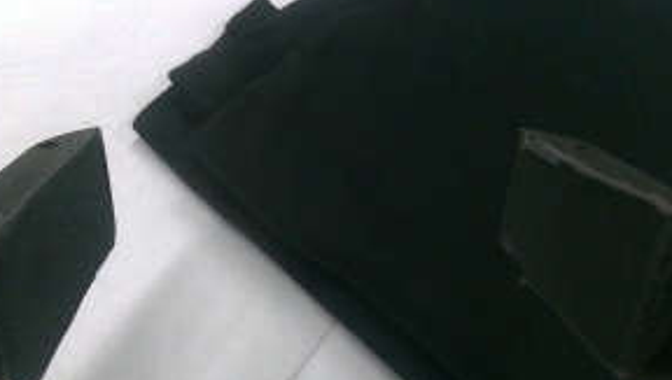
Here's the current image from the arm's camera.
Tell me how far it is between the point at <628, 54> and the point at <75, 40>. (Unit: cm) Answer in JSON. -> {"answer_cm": 18.6}
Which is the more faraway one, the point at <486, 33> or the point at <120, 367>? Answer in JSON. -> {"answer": "point at <486, 33>"}
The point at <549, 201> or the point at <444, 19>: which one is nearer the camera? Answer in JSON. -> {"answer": "point at <549, 201>"}
